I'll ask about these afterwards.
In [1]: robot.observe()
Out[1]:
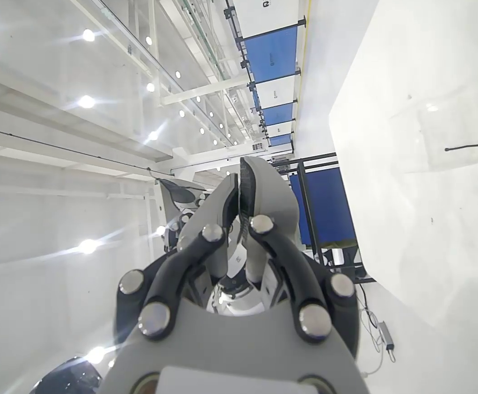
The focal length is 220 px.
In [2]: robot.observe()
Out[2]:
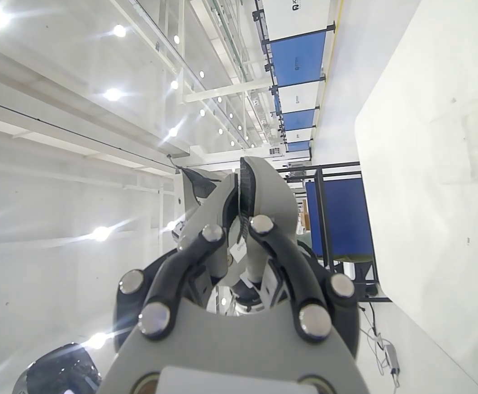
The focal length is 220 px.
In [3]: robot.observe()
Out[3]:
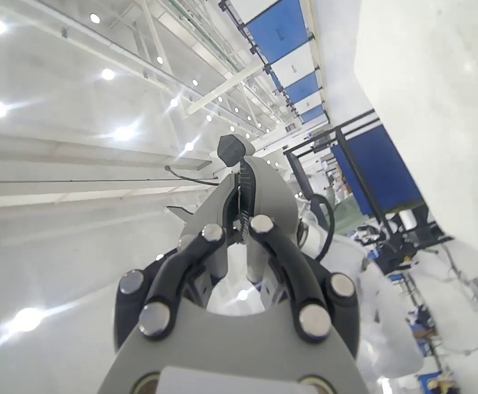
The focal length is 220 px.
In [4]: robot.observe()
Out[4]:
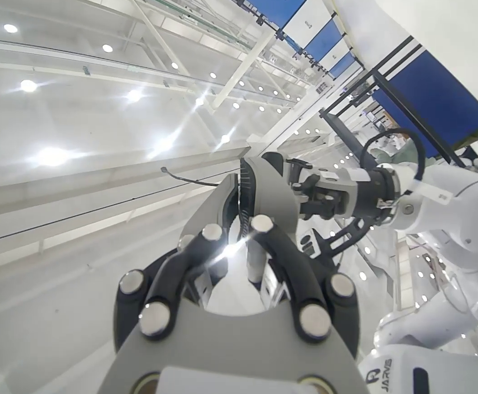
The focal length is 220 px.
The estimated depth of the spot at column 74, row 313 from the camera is 15.0 ft.
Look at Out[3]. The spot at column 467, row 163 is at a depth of 1.2 ft.
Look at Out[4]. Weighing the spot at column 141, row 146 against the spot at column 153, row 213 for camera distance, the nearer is the spot at column 141, row 146.
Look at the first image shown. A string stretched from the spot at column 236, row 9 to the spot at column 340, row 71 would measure 6.1 ft.
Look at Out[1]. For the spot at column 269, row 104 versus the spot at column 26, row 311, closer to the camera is the spot at column 26, row 311.
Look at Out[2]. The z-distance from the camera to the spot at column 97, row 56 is 11.9 ft.
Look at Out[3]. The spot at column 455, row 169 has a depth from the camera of 1.3 ft.
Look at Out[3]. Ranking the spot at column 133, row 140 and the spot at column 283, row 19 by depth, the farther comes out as the spot at column 133, row 140.
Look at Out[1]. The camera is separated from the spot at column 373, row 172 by 1.8 ft.
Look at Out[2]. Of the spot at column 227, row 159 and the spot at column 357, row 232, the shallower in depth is the spot at column 357, row 232.
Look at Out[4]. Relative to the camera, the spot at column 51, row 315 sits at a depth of 14.3 ft.
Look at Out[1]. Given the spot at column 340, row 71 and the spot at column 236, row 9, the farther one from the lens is the spot at column 236, row 9.
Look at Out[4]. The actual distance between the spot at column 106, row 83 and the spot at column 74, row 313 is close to 16.6 ft.
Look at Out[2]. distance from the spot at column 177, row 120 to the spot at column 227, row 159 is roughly 5.9 ft
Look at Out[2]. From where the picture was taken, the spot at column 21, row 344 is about 9.0 ft away.
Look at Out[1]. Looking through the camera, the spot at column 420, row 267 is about 1.4 ft away.
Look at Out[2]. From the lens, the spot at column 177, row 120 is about 18.2 ft away.
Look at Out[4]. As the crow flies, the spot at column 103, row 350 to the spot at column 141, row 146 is 15.0 ft.
